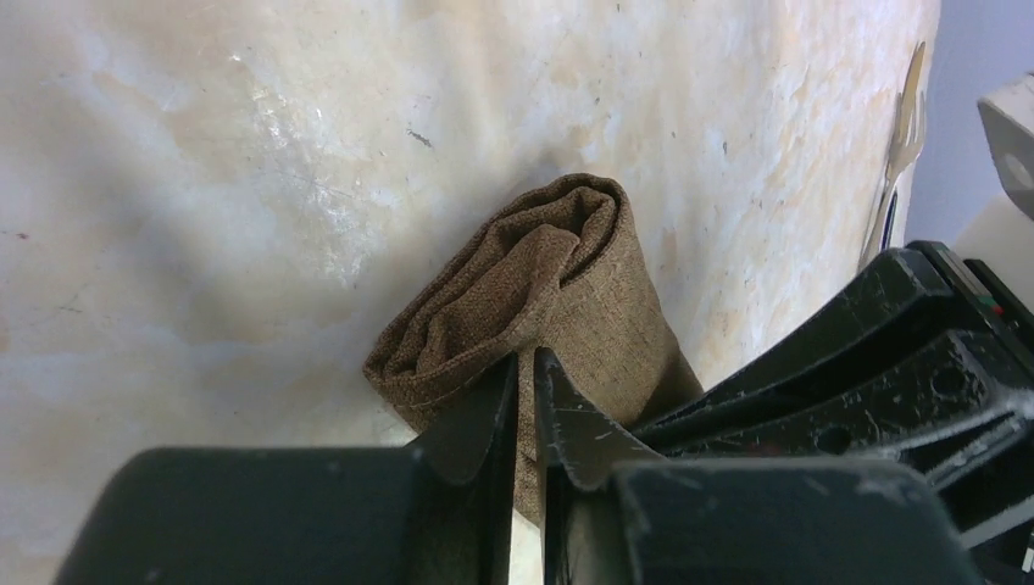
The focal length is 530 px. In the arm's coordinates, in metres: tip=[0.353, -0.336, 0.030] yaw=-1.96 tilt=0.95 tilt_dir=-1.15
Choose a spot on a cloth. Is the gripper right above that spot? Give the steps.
Cloth: at (544, 285)
Where the gripper would land: (494, 349)
Offset right in the picture ~ -0.006 m, ignoring height (the point only appears right of the landing spot because of the viewpoint)
Offset up in the picture ~ 0.025 m
Picture right, in the arm's axes = (cos(yaw), sin(yaw)) = (cos(-1.96), sin(-1.96)) = (-0.379, -0.925)
Picture up, in the arm's axes = (-sin(yaw), cos(yaw)) = (0.925, -0.379)
Move = offset right * picture right + offset up * picture up = -0.006 * (-0.379, -0.925) + 0.025 * (0.925, -0.379) = (0.025, -0.004) m
Goal = tip + move = (0.353, -0.336) + (0.025, -0.004) = (0.378, -0.340) m
Distance to move = sqrt(0.025**2 + (-0.004)**2) = 0.025 m
Lined up (within 0.02 m)? 0.025 >= 0.02, so no
